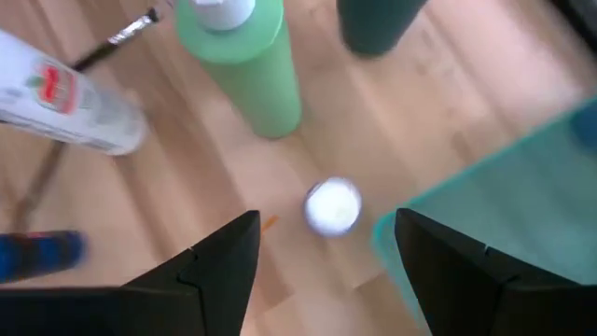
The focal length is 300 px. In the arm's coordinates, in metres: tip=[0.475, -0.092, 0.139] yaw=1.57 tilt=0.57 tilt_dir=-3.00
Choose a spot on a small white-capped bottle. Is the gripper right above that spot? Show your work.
Small white-capped bottle: at (332, 205)
Where the gripper would land: (333, 221)
Error right in the image ≈ 0.000 m
Error up in the image ≈ 0.008 m
Image right, in the arm's axes = (cos(yaw), sin(yaw)) = (cos(1.57), sin(1.57)) = (0.001, 1.000)
Image up, in the arm's axes = (-sin(yaw), cos(yaw)) = (-1.000, 0.001)
Move = error right * image right + error up * image up = 0.000 * (0.001, 1.000) + 0.008 * (-1.000, 0.001) = (-0.008, 0.000) m
Goal = tip + move = (0.475, -0.092) + (-0.008, 0.000) = (0.467, -0.092) m
Distance to move = sqrt((-0.008)^2 + 0.000^2) = 0.008 m
Lined up (within 0.02 m)? 0.008 < 0.02, so yes
